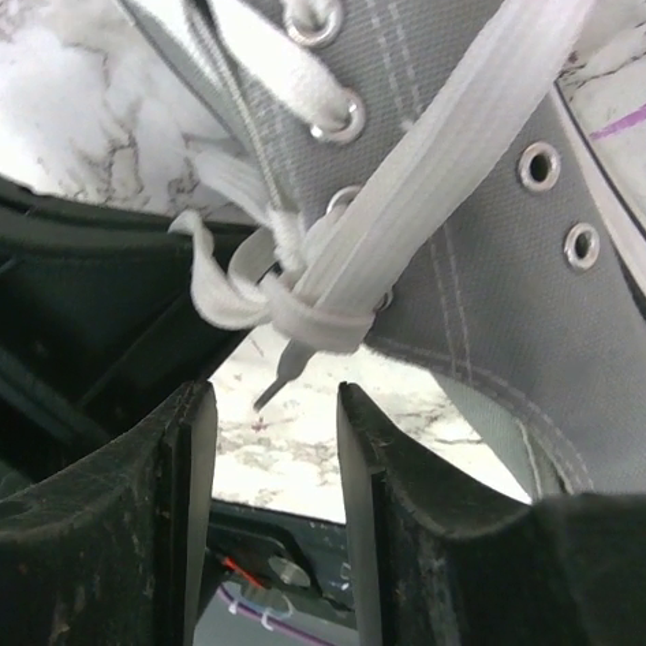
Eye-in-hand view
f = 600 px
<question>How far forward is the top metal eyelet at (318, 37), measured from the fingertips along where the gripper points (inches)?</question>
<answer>Around 0.4 in to go.</answer>
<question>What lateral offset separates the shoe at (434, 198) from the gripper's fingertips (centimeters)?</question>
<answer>Should be 2.7 cm to the right.</answer>
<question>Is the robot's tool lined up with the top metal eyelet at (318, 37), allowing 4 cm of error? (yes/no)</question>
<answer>No</answer>
